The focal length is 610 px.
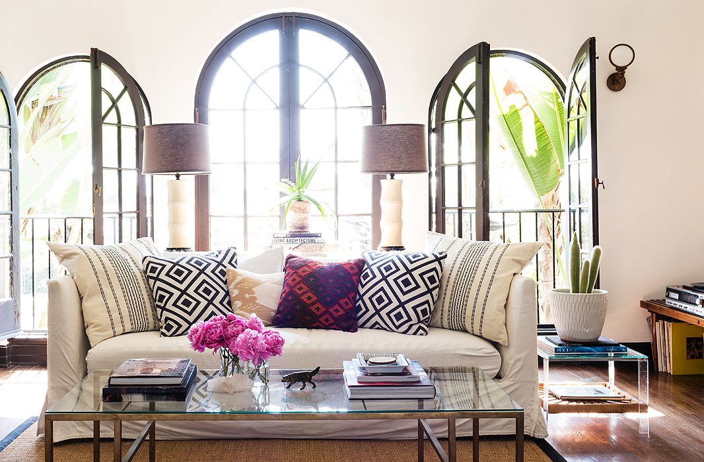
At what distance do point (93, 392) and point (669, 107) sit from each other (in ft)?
13.1

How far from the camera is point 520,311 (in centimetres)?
272

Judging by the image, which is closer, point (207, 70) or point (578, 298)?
point (578, 298)

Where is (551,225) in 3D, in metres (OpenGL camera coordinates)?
(2.04, 0.06, -6.24)

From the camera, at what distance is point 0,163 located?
4262 millimetres

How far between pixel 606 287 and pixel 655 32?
1.79 m

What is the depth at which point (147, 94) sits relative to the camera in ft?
14.5

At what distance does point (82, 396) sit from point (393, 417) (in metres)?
0.99

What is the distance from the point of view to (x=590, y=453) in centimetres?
257

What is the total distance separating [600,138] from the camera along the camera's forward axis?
4.21m

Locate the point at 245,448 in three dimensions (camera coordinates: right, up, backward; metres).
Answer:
(-0.46, -0.93, -2.61)

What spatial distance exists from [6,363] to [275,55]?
2905 mm

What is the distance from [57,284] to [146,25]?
2457 millimetres

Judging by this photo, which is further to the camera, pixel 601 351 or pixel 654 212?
pixel 654 212

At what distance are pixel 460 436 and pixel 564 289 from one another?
1019 mm

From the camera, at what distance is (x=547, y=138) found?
5.25m

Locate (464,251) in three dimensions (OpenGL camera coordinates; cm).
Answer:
(58, -11, -313)

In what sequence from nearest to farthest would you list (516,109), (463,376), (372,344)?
1. (463,376)
2. (372,344)
3. (516,109)

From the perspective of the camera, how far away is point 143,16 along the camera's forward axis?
14.4 feet

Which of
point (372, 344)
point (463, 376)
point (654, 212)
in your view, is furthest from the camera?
point (654, 212)

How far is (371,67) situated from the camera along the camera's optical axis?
4.53 meters

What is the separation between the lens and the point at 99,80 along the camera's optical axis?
153 inches
